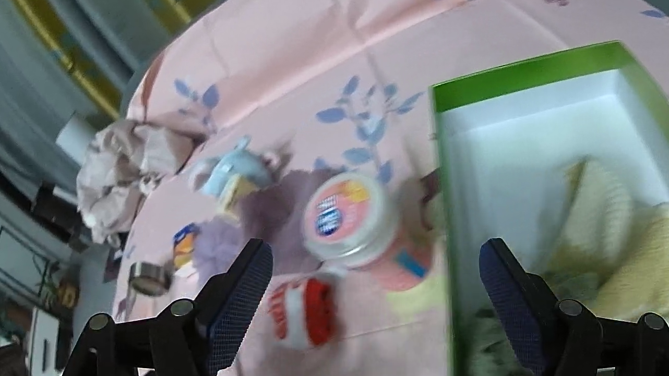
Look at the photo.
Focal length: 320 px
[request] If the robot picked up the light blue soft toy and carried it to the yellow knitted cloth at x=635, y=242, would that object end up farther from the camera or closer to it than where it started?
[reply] closer
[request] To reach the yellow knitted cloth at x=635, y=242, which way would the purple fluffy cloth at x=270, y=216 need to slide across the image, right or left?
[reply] right
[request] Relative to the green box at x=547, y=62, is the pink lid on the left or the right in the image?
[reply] left
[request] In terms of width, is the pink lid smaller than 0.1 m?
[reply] yes
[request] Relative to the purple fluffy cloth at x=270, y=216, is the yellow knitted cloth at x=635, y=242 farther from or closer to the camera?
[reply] closer
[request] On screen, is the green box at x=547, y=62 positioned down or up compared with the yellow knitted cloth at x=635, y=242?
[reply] up
